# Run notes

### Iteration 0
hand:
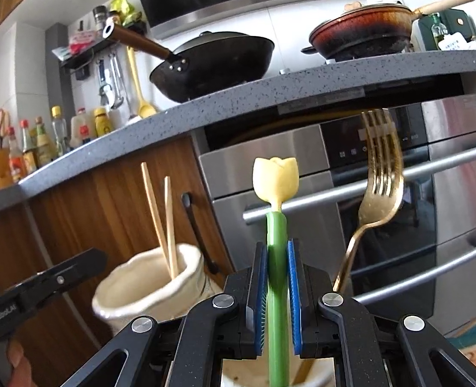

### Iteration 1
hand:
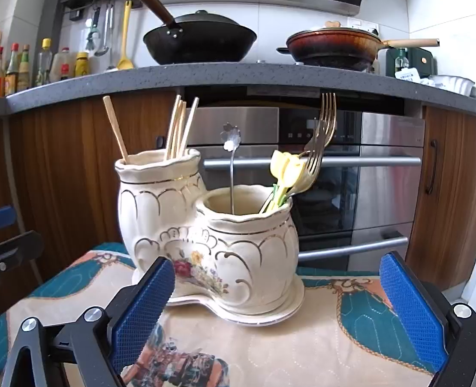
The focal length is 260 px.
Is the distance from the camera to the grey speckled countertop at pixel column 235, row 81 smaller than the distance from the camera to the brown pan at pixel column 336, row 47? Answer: yes
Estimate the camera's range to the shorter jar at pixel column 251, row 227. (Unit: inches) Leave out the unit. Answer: 7.5
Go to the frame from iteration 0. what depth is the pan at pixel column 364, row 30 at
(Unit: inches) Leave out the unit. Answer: 19.5
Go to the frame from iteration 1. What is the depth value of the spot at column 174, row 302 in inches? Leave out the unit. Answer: 9.3
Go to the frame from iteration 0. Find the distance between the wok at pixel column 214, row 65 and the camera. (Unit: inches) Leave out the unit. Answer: 22.4
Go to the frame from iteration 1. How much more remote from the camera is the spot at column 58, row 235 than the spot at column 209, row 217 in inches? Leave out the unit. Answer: 13.7
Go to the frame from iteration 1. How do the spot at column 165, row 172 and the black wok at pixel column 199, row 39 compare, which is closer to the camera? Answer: spot at column 165, row 172
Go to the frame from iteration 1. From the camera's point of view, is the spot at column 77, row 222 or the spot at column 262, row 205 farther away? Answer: spot at column 77, row 222
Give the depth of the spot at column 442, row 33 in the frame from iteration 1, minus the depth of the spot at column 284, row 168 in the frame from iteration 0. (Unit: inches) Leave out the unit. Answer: 23.3
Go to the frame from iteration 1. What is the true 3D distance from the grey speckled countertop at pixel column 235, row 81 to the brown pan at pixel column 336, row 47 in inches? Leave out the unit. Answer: 16.0
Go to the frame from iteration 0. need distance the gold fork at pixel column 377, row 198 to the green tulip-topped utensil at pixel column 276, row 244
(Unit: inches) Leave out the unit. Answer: 2.2
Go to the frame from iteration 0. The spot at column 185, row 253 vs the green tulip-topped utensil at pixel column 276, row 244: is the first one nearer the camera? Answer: no
